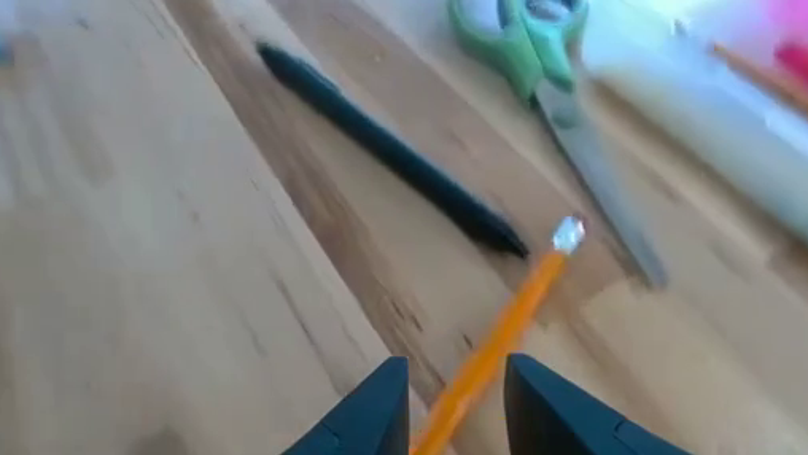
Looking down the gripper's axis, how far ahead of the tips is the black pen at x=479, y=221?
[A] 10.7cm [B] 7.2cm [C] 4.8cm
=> [B]
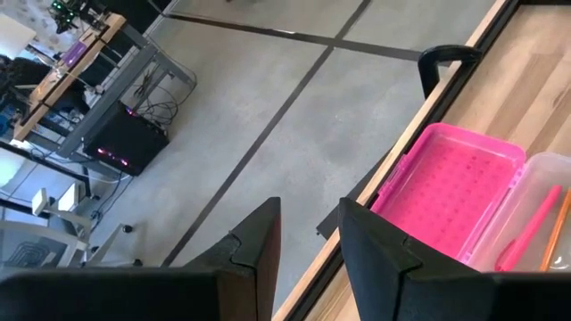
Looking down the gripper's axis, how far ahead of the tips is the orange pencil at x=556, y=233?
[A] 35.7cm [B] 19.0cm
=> [B]
